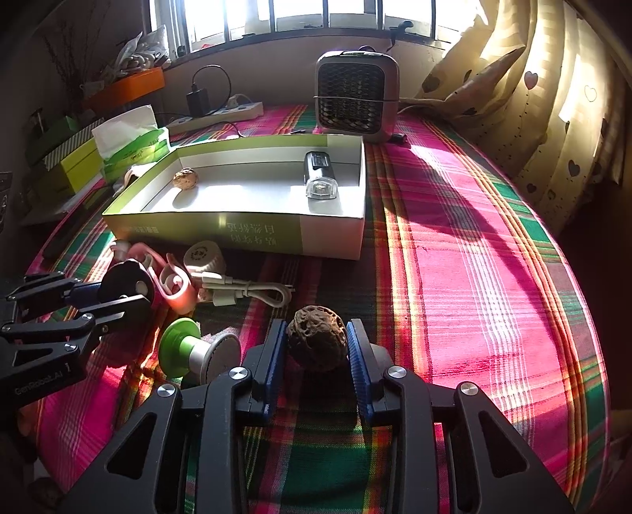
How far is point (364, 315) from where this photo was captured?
13.5cm

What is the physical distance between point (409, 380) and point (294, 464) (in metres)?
0.067

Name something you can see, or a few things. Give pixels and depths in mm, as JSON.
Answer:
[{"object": "cloth", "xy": [474, 277], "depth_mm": 146}]

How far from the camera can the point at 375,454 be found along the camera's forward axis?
8.4 cm

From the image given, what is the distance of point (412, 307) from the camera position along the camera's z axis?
0.136 meters

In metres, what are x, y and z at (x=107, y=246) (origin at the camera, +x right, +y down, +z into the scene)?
(-0.224, -0.020, 0.193)

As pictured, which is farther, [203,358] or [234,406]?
[203,358]

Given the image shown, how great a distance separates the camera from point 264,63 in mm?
470

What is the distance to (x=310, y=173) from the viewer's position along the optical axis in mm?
202

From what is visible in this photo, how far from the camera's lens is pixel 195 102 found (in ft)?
1.380

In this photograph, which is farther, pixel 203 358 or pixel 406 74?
pixel 406 74

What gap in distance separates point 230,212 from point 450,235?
0.167 m

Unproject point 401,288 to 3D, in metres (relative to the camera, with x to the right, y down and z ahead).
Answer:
(0.055, 0.014, 0.146)

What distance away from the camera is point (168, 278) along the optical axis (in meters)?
0.141

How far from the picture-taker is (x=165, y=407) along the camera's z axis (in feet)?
0.182

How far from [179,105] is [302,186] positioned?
2.203 feet

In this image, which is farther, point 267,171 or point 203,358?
point 267,171

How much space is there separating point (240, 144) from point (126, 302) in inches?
8.44
